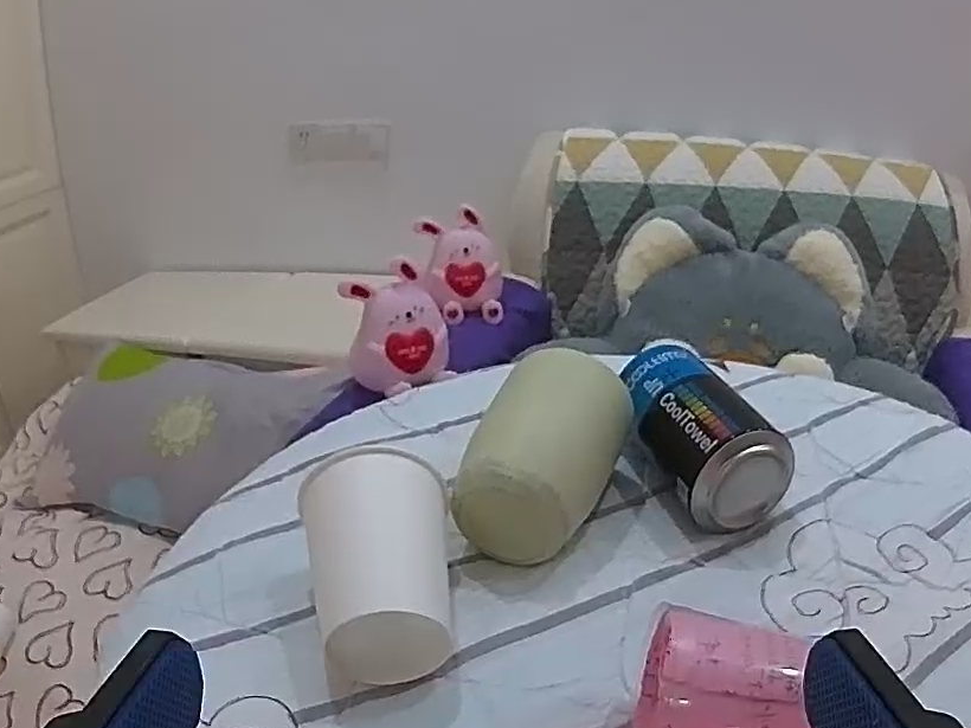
[request] The white paper cup at (372, 509), length end to end in centimetres?
[reply] 10.4 centimetres
[request] width of the white paper cup at (372, 509) in centimetres?
[reply] 5.7 centimetres
[request] Determine whether the pink cup at (721, 685) or the black can is closer to the camera.
[reply] The pink cup
[request] How far is the white paper cup at (372, 509) from me, looking through this camera in centimetres?
[reply] 30.6 centimetres
[request] What does the black can measure across in centimetres?
[reply] 5.7 centimetres
